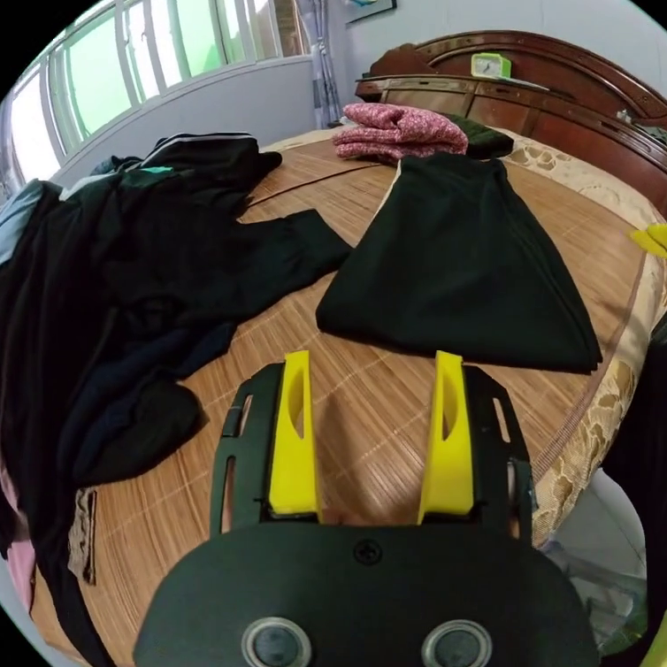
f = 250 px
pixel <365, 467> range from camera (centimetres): 22.6
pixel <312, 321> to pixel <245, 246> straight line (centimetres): 25.6
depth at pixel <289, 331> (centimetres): 36.3
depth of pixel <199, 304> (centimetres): 37.5
